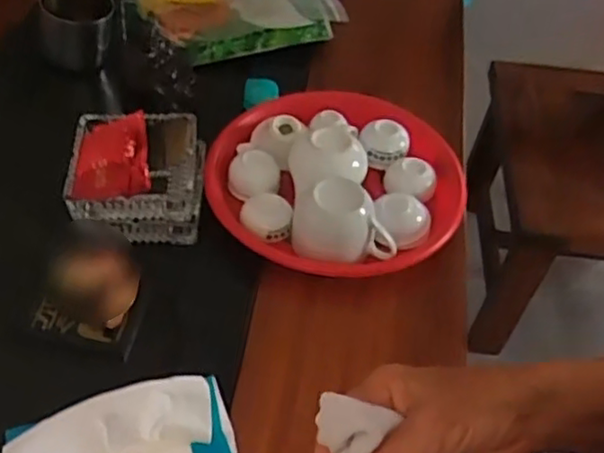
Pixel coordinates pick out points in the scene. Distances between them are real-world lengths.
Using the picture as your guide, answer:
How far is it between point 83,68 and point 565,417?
0.68 metres

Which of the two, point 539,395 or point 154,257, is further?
point 154,257

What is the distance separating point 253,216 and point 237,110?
206 mm

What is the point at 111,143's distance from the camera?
654mm

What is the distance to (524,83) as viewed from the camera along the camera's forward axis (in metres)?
1.40

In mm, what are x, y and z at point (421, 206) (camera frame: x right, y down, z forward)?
(115, -20, 689)

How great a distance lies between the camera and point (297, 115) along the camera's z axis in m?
0.77

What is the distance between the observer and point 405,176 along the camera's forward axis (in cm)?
70.7

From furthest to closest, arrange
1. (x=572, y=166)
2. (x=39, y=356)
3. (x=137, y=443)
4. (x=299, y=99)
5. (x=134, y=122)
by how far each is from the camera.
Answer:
(x=572, y=166)
(x=299, y=99)
(x=134, y=122)
(x=39, y=356)
(x=137, y=443)

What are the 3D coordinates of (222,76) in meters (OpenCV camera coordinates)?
(-0.100, -0.187, 0.853)

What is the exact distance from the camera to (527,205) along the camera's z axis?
1.44m

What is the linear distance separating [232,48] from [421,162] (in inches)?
11.46

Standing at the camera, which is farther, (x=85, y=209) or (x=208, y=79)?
(x=208, y=79)

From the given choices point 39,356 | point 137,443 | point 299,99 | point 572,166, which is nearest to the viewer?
point 137,443

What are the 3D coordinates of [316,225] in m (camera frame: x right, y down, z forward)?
(0.013, -0.001, 0.667)

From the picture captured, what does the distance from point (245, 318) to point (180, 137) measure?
0.19 meters

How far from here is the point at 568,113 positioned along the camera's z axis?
139.4 centimetres

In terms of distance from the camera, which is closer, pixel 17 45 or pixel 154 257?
pixel 154 257

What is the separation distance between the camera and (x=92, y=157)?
2.116 ft

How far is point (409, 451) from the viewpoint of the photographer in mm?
353

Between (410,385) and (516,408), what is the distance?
5.3 centimetres

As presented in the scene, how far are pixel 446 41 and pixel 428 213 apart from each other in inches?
28.10

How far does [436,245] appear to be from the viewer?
661 millimetres
